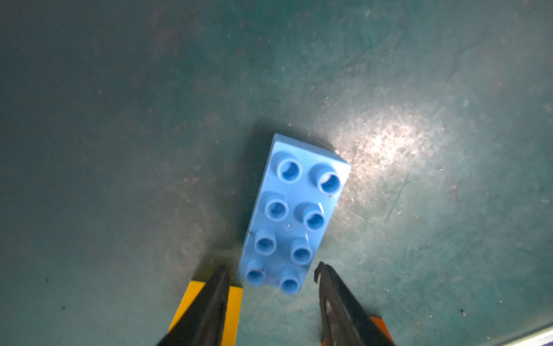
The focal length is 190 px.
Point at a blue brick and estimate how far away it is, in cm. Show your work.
Position in the image: (306, 174)
Opposite edges: (255, 206), (325, 229)
Span in the image = √((325 − 255)² + (229 − 206)²) = 74 px
Physical span ≈ 3.0 cm
Distance = focal length × physical span ÷ span in the image = 190 × 3.0 ÷ 74 = 7.7 cm
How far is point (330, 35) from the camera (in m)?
0.08
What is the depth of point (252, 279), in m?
0.09
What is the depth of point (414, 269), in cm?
10.9
